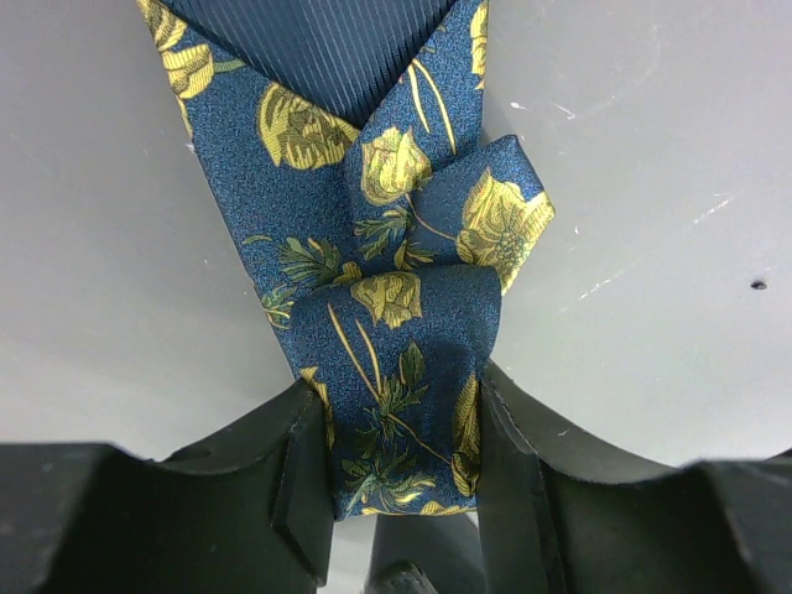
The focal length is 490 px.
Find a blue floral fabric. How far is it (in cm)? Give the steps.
Pixel: (384, 235)
Edge pixels: (251, 275), (531, 167)
Size in the image = √((531 - 251)² + (275 - 167)²) = 300 px
True size ≈ 7.6 cm
Distance = focal length · true size / size in the image = 490 · 7.6 / 300 = 12.4 cm
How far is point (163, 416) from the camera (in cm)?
17.7
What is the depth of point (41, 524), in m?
0.031
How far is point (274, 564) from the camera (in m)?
0.070
